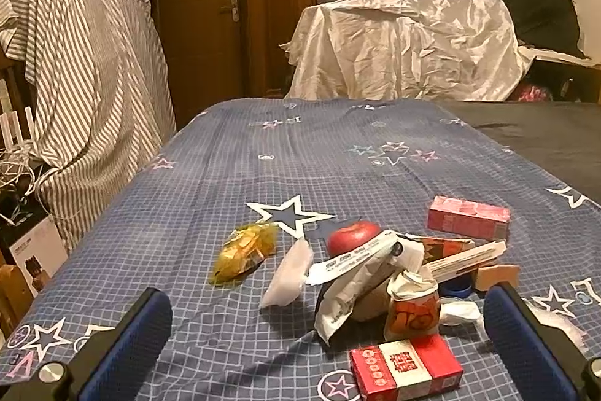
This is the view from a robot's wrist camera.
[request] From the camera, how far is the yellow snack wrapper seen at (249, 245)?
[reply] Roughly 17.9 in.
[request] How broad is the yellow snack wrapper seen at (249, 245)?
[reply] I'd put it at 2.0 in.
